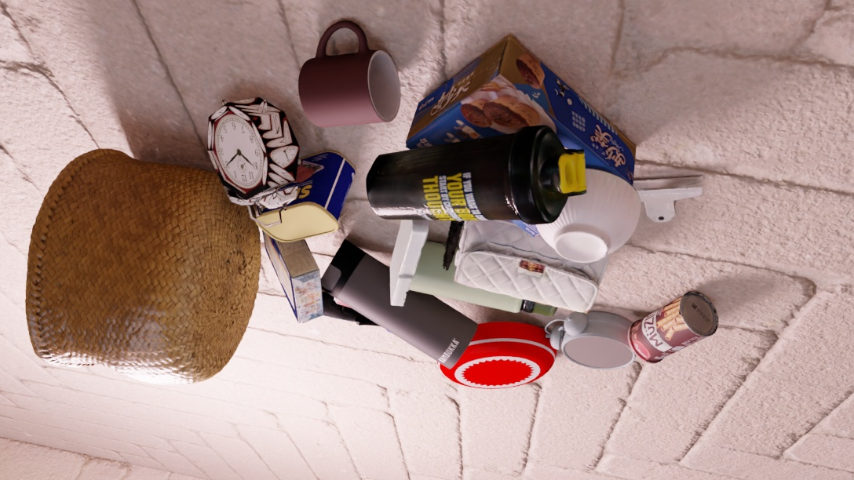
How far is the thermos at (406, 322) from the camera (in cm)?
108.8
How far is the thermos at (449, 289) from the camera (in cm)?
103.4
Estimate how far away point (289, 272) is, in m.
1.013
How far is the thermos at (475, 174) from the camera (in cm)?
72.7
